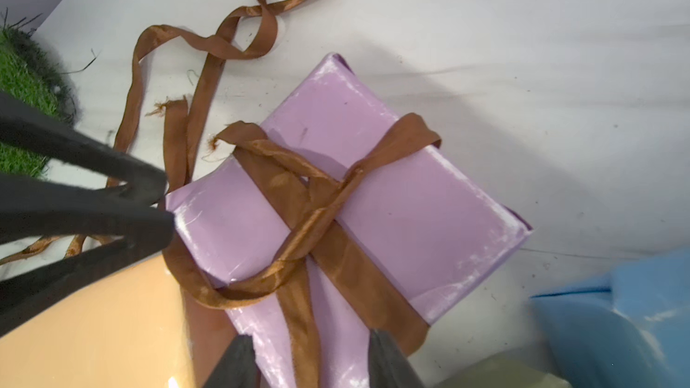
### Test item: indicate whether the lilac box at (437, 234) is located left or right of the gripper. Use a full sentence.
Horizontally, the lilac box at (437, 234) is offset from the gripper to the right.

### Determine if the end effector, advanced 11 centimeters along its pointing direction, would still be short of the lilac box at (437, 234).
no

